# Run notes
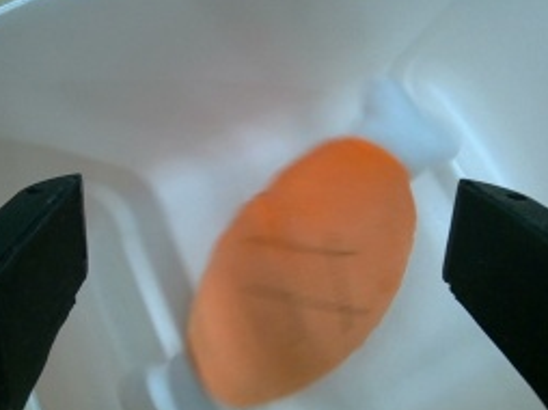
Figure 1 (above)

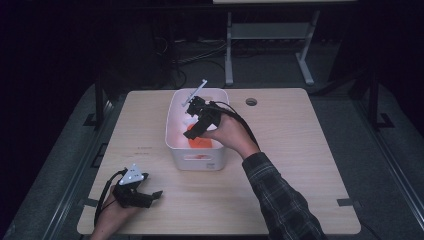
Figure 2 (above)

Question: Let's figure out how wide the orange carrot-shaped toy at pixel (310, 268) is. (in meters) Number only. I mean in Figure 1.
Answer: 0.074

